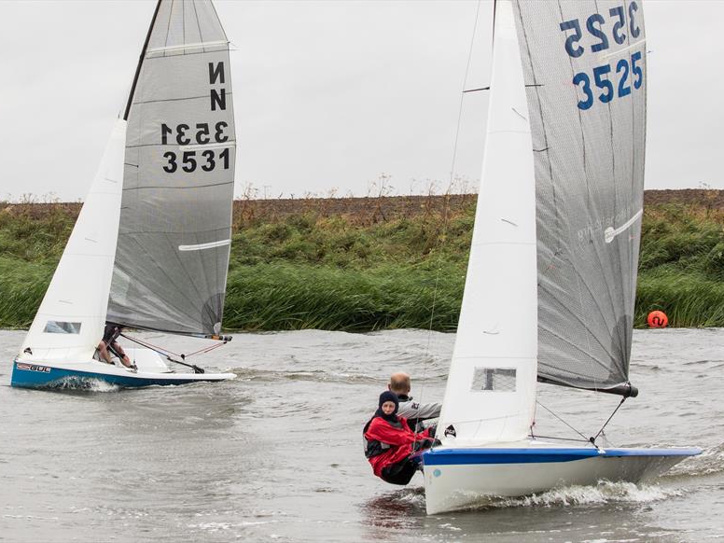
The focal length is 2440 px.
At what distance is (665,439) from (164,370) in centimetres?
981

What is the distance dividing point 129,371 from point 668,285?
13690 millimetres

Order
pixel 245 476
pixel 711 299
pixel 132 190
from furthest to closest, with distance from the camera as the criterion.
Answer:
1. pixel 711 299
2. pixel 132 190
3. pixel 245 476

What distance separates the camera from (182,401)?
28.1 m

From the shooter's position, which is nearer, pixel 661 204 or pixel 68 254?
pixel 68 254

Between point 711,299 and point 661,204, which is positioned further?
point 661,204

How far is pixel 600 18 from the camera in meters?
17.8

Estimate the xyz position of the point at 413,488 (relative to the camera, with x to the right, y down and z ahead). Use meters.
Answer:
(0.40, 1.68, 18.91)

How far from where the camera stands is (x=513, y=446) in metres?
16.2

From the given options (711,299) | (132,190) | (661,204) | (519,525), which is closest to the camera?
(519,525)

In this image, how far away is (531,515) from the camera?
1628 cm

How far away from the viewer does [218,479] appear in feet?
64.0

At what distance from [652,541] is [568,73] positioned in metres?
3.84

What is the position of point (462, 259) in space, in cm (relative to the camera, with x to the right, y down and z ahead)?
(209, -24, 5084)

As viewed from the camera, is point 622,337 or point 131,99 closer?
point 622,337

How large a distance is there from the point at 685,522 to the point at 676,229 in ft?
112

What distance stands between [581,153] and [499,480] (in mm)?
2684

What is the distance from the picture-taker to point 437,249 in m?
53.1

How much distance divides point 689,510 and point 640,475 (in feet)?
1.98

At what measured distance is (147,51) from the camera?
106ft

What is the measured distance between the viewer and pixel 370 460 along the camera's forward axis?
17.6m

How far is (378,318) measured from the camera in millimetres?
41063

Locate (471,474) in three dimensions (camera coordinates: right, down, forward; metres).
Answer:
(0.72, 1.33, 16.03)
